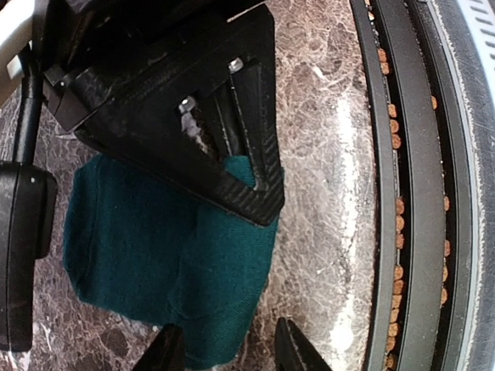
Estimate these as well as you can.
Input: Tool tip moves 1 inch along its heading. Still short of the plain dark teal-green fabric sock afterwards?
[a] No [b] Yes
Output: [b]
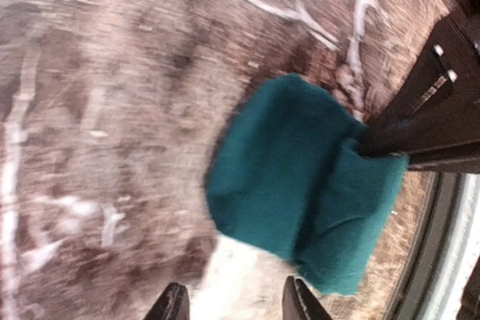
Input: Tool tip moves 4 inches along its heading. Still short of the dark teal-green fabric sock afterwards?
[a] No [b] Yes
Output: [a]
